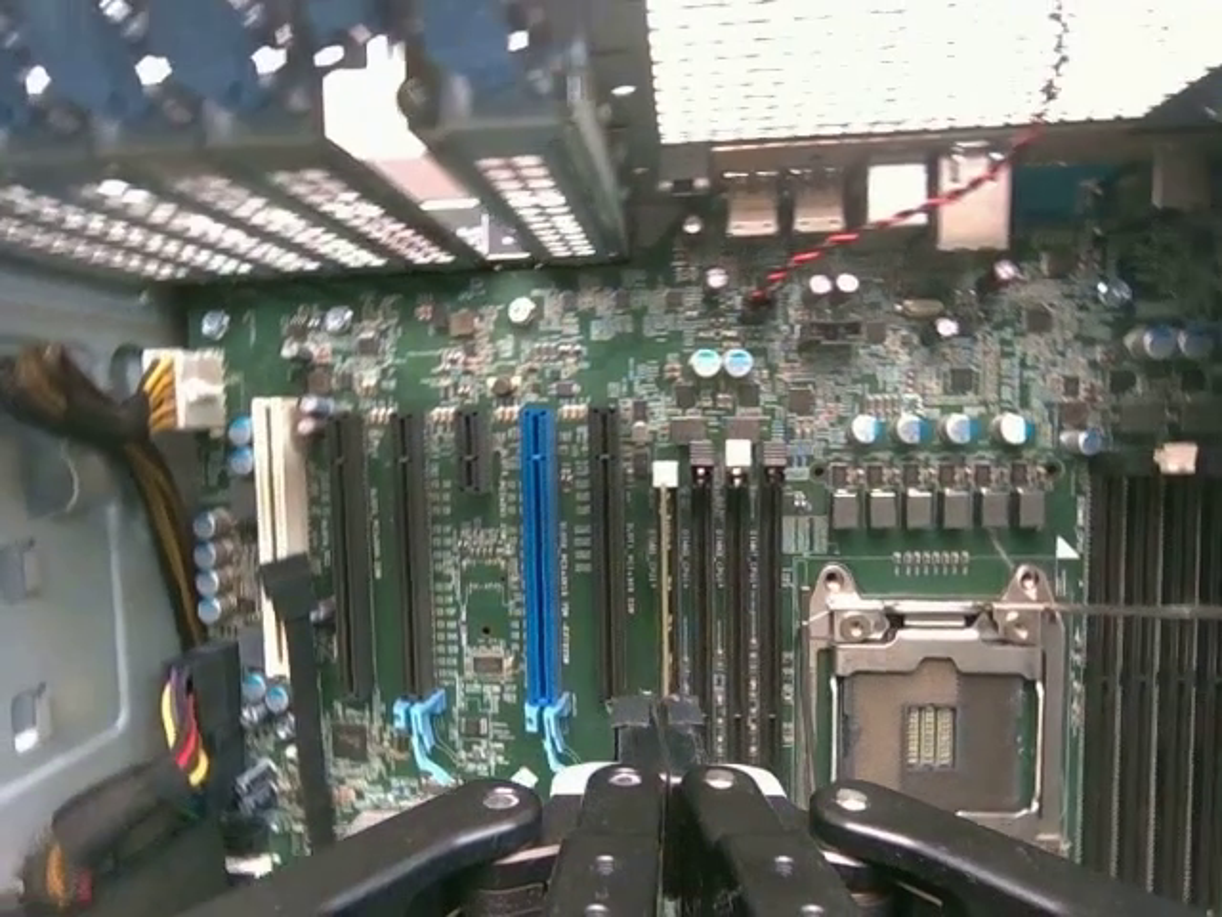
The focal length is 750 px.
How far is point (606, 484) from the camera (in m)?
0.223
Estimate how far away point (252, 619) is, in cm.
24.7
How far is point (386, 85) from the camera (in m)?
0.122
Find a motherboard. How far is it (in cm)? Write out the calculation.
Pixel: (795, 507)
Opposite edges: (201, 548), (1085, 540)
Apparent span = √((1085 − 201)² + (548 − 540)²) = 884 px
Real span ≈ 27.0 cm
Depth = focal length × real span / apparent span = 750 × 27.0 / 884 = 22.9 cm
